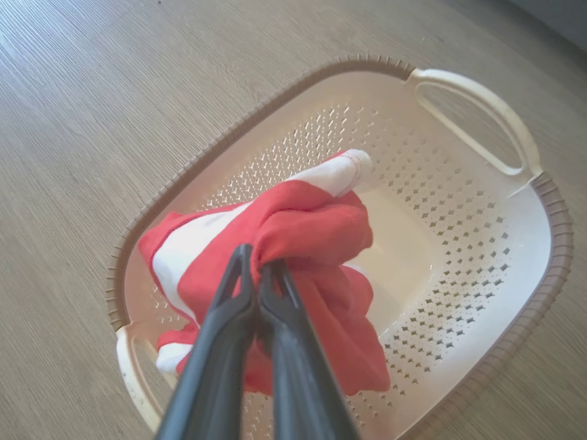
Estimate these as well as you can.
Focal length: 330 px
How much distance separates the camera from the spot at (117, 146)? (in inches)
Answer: 16.8
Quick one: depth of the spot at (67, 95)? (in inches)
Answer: 17.6
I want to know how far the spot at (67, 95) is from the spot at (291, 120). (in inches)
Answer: 14.8
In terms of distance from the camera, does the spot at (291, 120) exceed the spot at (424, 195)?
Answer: nope
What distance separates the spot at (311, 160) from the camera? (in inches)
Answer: 13.6
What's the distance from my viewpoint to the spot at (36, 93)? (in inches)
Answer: 17.7
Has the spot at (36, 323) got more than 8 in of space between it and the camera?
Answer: yep
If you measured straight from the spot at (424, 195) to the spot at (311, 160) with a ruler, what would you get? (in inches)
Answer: 4.7
